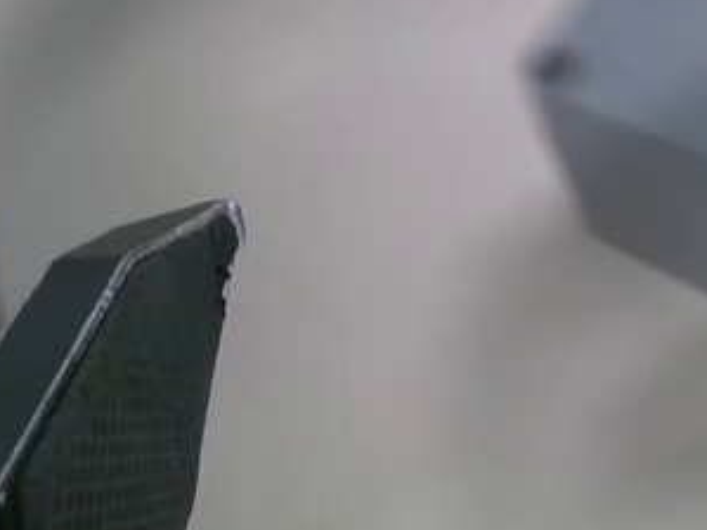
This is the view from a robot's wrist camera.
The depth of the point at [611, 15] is one hundred forty-seven millimetres.
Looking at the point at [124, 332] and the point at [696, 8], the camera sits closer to the point at [124, 332].
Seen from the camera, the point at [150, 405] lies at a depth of eighty-two millimetres.
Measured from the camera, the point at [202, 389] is ninety-six millimetres away.
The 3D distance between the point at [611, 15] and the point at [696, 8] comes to fourteen millimetres.
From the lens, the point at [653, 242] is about one hundred seventy-one millimetres away.
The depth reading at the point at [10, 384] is sixty-nine millimetres.
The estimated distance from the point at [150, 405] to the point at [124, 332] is eight millimetres.
